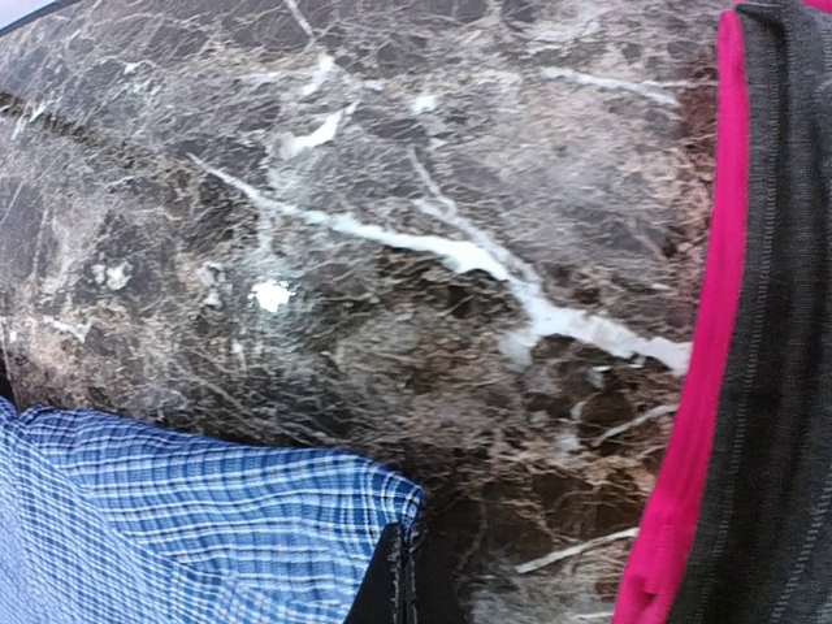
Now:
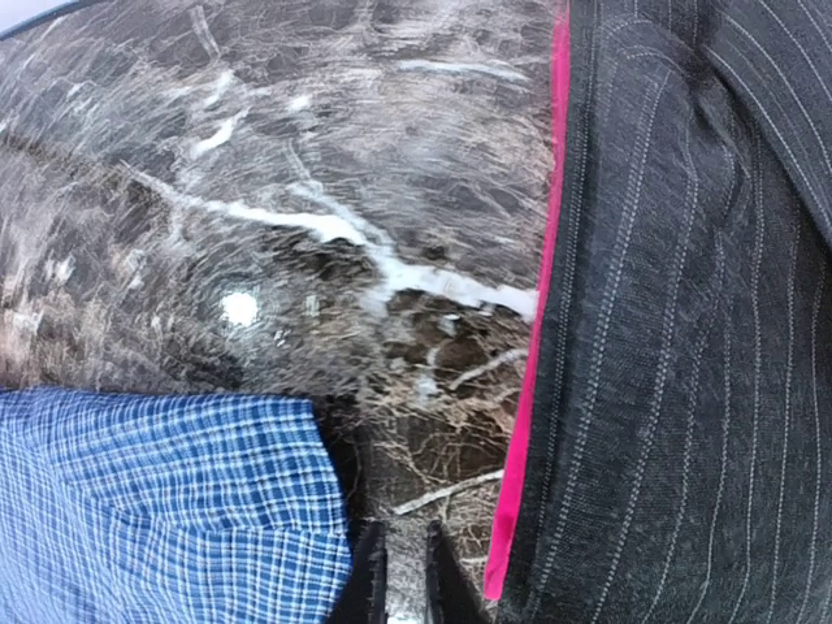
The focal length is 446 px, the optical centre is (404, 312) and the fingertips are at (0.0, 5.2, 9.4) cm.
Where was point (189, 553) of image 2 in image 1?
[269, 618]
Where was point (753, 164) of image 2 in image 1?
out of view
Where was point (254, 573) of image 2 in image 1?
out of view
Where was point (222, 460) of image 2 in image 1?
[314, 529]
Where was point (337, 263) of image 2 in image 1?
[474, 299]
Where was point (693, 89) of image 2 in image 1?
out of view
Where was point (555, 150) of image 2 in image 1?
[710, 187]
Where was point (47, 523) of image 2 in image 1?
[95, 561]
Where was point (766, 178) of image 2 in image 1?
out of view
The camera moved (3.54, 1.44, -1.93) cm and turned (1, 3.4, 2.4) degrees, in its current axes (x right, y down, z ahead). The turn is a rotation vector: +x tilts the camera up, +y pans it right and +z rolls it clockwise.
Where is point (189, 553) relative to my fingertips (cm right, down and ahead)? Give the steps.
Same point in image 1: (269, 618)
Lens distortion: too large to triangulate
Depth by eye ≈ 13.7 cm
Right of the camera ≈ -8.1 cm
Down from the camera ≈ 9.0 cm
From the fingertips = (right, down, depth) − fingertips = (-8.1, 9.0, 13.7) − (0.0, 5.2, 9.4) = (-8.1, 3.8, 4.3) cm
Between the fingers? no
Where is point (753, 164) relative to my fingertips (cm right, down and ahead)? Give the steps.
Same point in image 1: out of view, so can't triangulate
Depth by eye ≈ 7.6 cm
Right of the camera ≈ 7.9 cm
Down from the camera ≈ -3.4 cm
From the fingertips = (right, down, depth) − fingertips = (7.9, -3.4, 7.6) − (0.0, 5.2, 9.4) = (7.9, -8.6, -1.8) cm
Between the fingers? no
